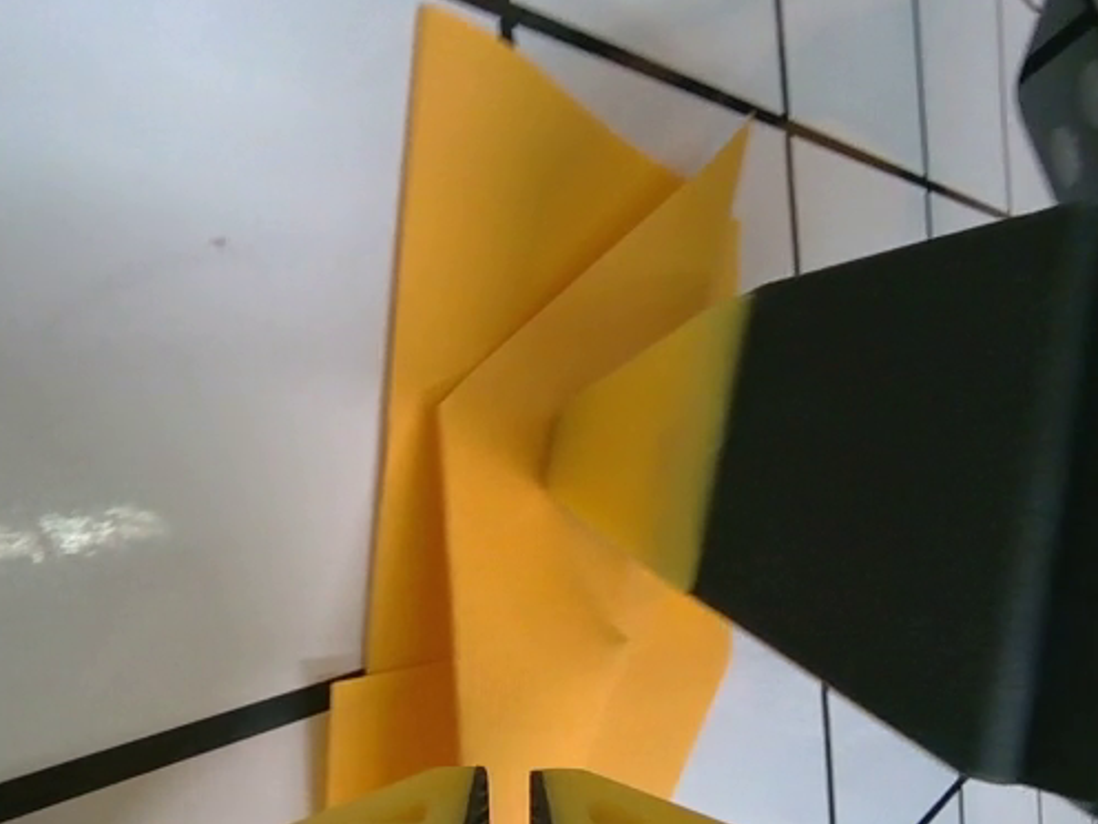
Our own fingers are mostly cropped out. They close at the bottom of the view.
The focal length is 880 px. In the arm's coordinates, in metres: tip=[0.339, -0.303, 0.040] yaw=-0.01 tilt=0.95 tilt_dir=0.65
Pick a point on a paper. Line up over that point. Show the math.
Paper: pixel (525, 548)
Going straight down, the gripper lands at: (336, 759)
Error right in the picture ~ 0.036 m
Error up in the picture ~ 0.027 m
Picture right, in the arm's axes = (cos(yaw), sin(yaw)) = (cos(-0.01), sin(-0.01)) = (1.000, -0.010)
Picture up, in the arm's axes = (-sin(yaw), cos(yaw)) = (0.010, 1.000)
Move = error right * picture right + error up * picture up = 0.036 * (1.000, -0.010) + 0.027 * (0.010, 1.000) = (0.036, 0.027) m
Target = tip + move = (0.339, -0.303) + (0.036, 0.027) = (0.375, -0.276) m
Length of the move = sqrt(0.036**2 + 0.027**2) = 0.045 m
Lined up to begin with (within 0.02 m)? 0.045 >= 0.02, so no
